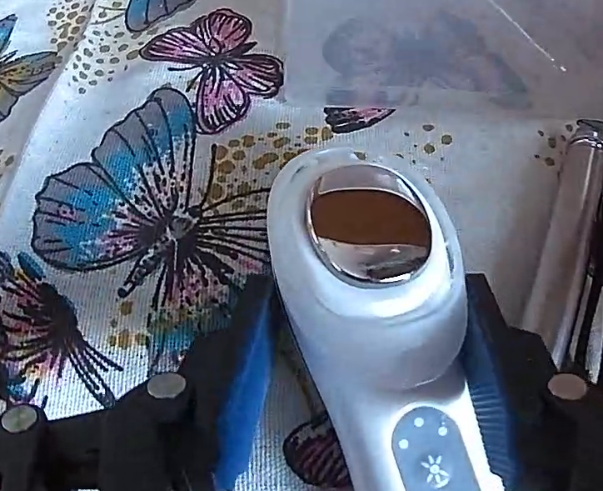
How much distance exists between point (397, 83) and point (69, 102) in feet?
0.357

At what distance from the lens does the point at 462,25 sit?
130 millimetres

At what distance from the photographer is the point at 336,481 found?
110 millimetres

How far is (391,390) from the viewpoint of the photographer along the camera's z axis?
0.092 metres

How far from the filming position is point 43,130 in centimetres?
14.8

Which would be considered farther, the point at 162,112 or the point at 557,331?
the point at 162,112

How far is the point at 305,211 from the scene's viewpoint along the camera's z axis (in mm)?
102

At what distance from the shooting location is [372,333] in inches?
3.55

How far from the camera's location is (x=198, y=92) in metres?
0.162

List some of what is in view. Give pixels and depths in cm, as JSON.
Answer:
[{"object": "butterfly cloth", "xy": [102, 139], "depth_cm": 14.9}, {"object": "silver tube", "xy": [573, 239], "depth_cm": 13.5}]

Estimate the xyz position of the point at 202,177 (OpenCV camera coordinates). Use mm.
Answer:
(-29, -19, 146)

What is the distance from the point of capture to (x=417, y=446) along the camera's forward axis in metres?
0.090

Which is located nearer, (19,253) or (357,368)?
(357,368)

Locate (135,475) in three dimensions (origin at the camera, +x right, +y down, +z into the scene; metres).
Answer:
(-0.023, 0.031, 0.062)

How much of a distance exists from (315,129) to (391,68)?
0.030m

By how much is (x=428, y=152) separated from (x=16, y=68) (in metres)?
0.153

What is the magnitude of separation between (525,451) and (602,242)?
0.100 metres

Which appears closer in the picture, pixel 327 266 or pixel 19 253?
pixel 327 266
